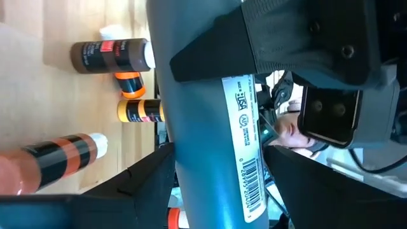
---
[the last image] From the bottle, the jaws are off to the right as seen in the photo.
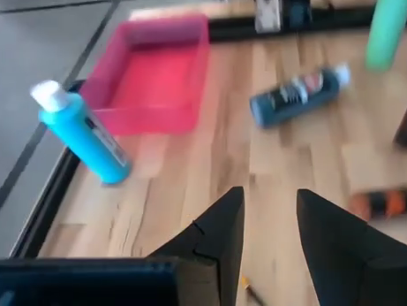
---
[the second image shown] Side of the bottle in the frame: left.
